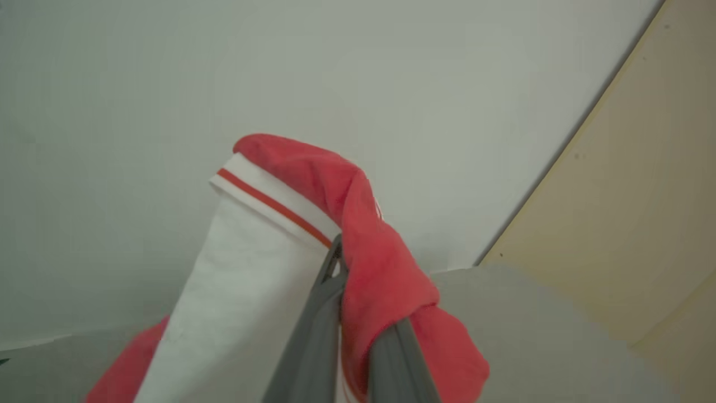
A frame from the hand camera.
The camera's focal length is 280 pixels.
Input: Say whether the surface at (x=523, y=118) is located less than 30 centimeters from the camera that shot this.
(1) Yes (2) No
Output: 2
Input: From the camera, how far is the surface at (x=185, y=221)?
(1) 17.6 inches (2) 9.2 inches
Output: 1
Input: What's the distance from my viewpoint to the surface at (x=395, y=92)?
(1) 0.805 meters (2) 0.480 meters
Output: 2
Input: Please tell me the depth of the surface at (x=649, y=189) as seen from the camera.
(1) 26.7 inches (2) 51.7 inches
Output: 1
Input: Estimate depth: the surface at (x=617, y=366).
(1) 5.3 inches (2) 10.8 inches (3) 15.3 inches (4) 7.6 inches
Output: 3
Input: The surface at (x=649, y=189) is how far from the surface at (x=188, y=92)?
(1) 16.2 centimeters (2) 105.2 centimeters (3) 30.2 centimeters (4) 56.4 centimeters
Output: 2
